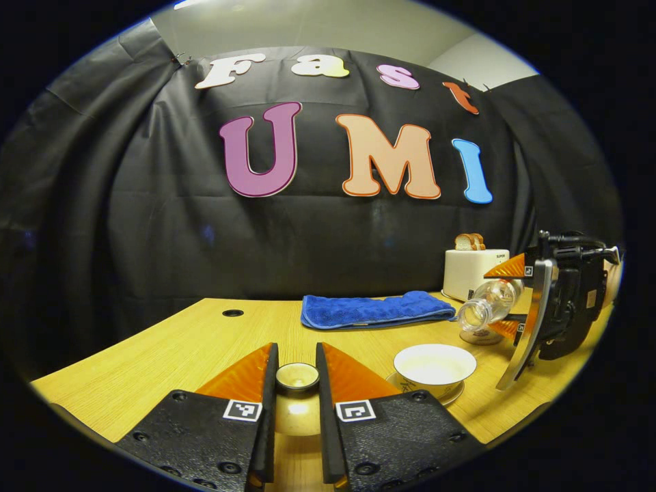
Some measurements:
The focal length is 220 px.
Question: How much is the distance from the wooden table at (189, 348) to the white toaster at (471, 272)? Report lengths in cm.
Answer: 67.9 cm

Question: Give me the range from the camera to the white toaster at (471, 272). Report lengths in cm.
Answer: 51.2 cm

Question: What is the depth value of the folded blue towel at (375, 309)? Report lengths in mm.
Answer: 462 mm

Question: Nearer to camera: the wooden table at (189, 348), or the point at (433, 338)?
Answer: The wooden table at (189, 348)

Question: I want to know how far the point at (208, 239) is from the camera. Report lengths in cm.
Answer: 59.8 cm

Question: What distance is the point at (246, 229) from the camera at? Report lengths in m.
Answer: 0.627 m

